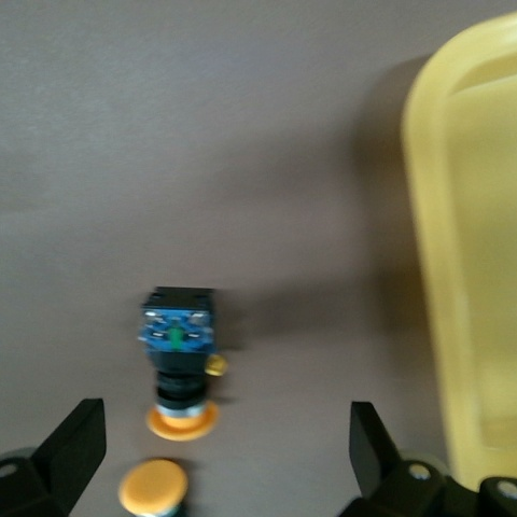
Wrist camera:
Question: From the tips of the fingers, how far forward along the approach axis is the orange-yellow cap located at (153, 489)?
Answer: Looks like 7.6 cm.

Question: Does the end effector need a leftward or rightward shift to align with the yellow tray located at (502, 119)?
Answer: Going by the photo, right.

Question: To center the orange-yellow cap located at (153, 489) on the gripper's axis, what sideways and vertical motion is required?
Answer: Shift 5.3 cm left and 8.8 cm down.

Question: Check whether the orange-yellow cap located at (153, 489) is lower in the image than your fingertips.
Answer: Yes.

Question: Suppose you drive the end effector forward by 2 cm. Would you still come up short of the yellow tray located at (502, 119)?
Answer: yes

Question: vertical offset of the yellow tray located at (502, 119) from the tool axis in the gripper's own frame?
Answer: You'd move 12.3 cm up.

